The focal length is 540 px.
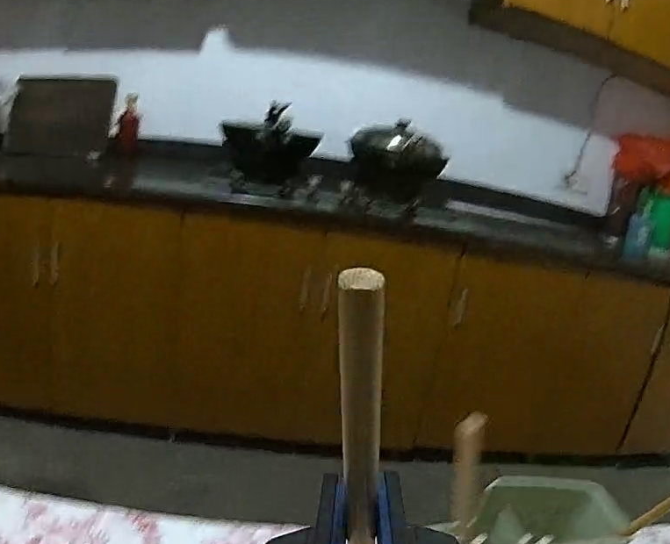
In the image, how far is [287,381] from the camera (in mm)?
1516

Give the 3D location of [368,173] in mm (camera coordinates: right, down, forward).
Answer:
(100, -306, 1655)

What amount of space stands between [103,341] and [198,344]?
0.920ft

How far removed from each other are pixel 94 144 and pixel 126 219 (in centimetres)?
62.0

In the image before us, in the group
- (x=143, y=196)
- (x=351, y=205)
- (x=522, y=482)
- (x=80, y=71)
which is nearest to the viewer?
(x=522, y=482)

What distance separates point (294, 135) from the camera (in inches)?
59.80

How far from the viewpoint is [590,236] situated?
1927mm

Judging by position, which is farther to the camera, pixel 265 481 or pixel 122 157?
pixel 122 157

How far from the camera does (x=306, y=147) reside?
157.3 cm

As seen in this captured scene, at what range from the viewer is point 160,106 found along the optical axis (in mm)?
1825

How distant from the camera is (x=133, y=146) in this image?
70.75 inches

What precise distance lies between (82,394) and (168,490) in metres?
0.41

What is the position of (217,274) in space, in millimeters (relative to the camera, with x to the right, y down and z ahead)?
(-311, 1, 1417)

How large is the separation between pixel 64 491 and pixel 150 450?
317mm

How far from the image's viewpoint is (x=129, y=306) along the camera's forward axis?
55.65 inches

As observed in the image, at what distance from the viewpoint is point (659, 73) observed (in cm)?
168.1

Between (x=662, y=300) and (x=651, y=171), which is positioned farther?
(x=651, y=171)

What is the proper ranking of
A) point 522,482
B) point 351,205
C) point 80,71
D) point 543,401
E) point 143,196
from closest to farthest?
point 522,482 < point 143,196 < point 351,205 < point 543,401 < point 80,71

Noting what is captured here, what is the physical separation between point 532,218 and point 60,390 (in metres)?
1.80

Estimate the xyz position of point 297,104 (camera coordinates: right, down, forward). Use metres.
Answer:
(-0.137, -0.600, 1.874)

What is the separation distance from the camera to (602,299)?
1543mm

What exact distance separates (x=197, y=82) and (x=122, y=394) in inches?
43.10

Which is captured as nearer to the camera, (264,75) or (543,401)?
(543,401)
